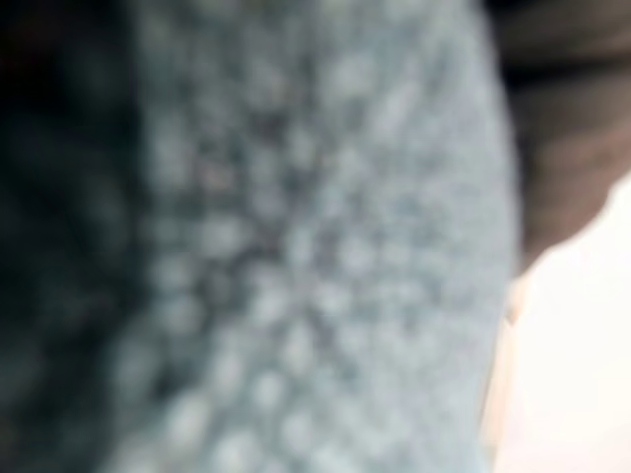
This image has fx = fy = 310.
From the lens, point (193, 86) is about 5.0 centimetres away.
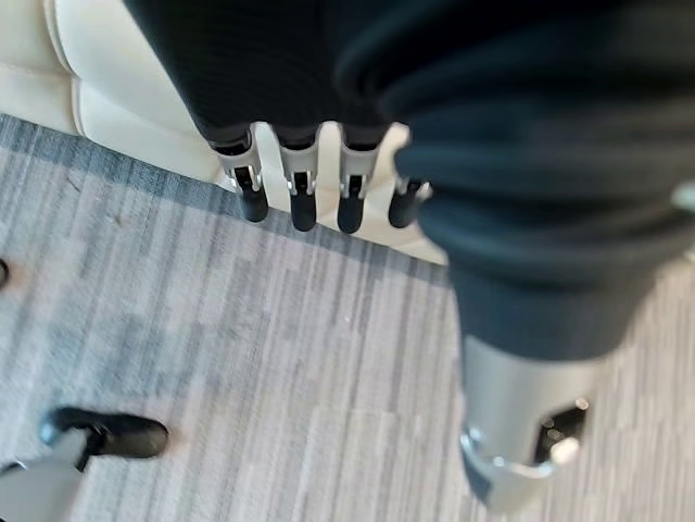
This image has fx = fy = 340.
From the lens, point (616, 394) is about 130.1 centimetres away.
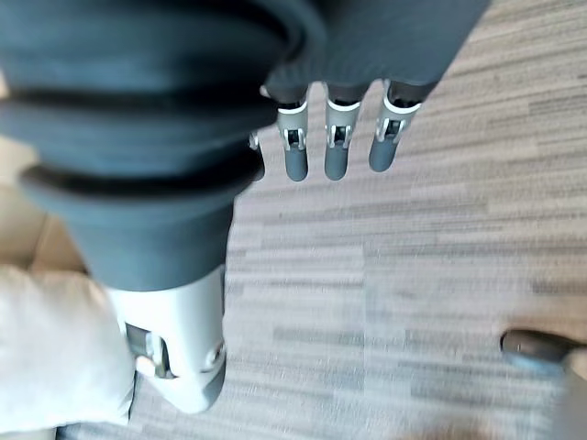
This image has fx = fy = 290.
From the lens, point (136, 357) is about 9.1 centimetres away.
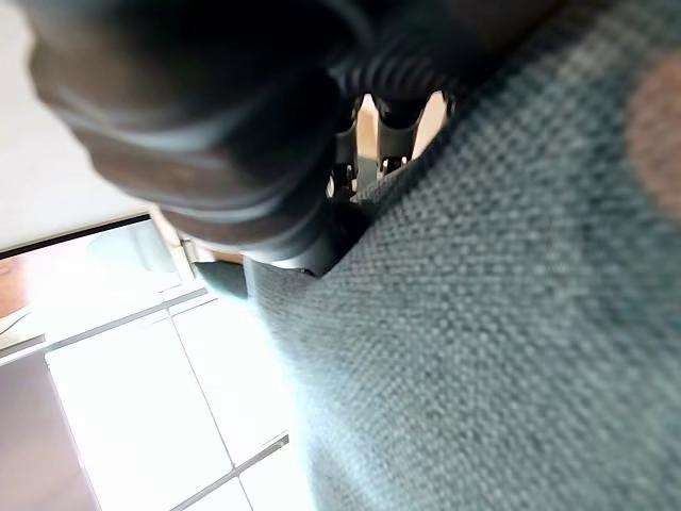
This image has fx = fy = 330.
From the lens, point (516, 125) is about 6.3 centimetres away.
